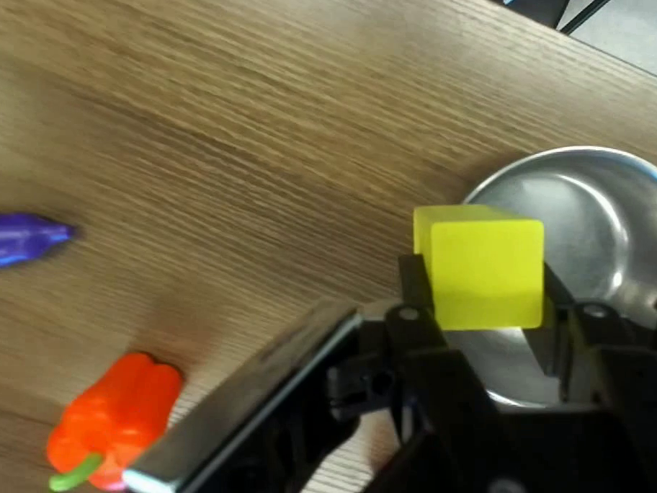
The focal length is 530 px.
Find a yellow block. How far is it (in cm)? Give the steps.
Position in the image: (477, 241)
Edge pixels: (426, 267), (542, 267)
Apparent span = 542 − 426 = 116 px
Physical span ≈ 3.2 cm
Distance from the camera = focal length × physical span ÷ apparent span = 530 × 3.2 ÷ 116 = 14.6 cm
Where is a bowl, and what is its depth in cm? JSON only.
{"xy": [627, 252], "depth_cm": 27.0}
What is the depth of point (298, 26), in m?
0.242
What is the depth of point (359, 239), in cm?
27.4
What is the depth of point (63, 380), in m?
0.294
